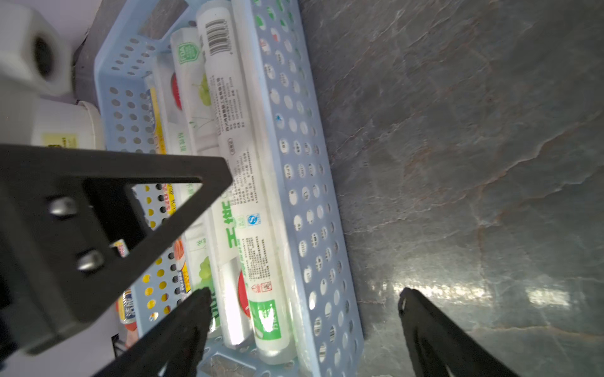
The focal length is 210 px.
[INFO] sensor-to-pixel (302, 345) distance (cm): 12.2
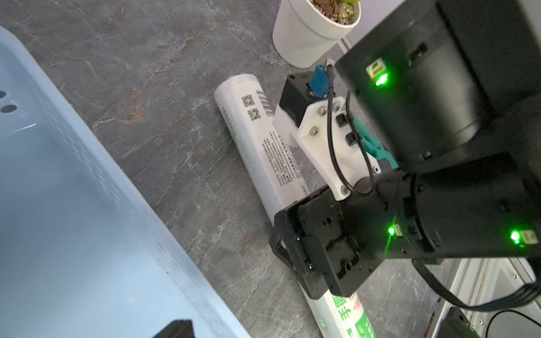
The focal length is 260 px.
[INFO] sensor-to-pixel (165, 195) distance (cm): 24.9
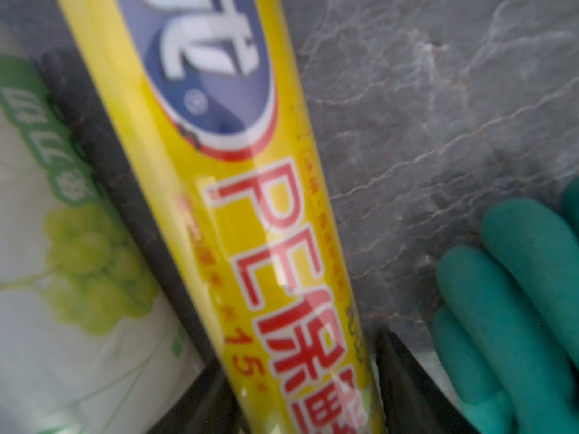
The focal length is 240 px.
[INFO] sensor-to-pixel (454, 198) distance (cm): 7.3
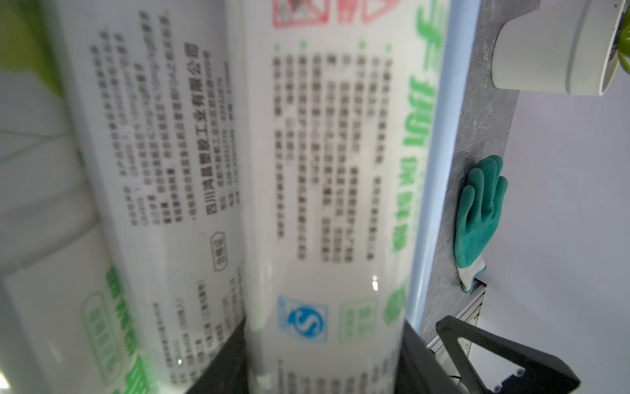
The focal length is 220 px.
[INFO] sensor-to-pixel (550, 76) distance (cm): 21.8
